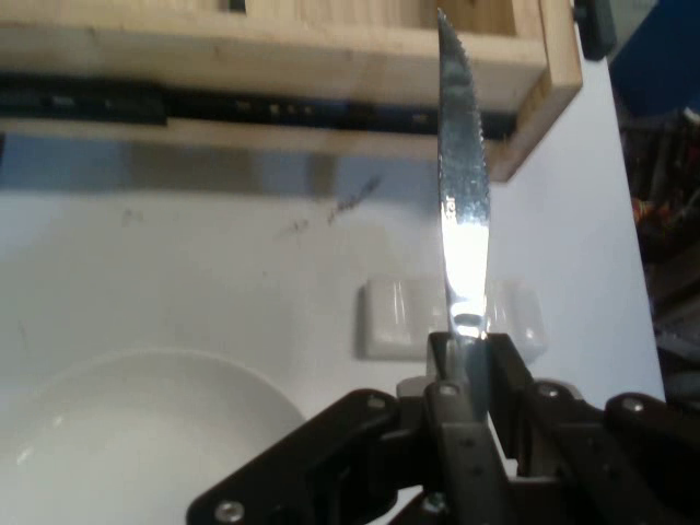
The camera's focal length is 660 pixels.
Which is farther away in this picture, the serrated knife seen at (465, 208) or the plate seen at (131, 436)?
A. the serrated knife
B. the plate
B
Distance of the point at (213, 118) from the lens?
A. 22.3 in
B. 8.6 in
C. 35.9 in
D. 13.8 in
D
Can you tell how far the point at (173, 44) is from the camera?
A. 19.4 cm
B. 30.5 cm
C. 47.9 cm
B
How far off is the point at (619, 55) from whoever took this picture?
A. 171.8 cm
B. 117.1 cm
B
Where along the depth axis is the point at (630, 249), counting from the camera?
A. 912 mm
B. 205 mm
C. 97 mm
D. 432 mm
D
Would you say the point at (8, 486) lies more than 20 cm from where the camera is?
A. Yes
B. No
A
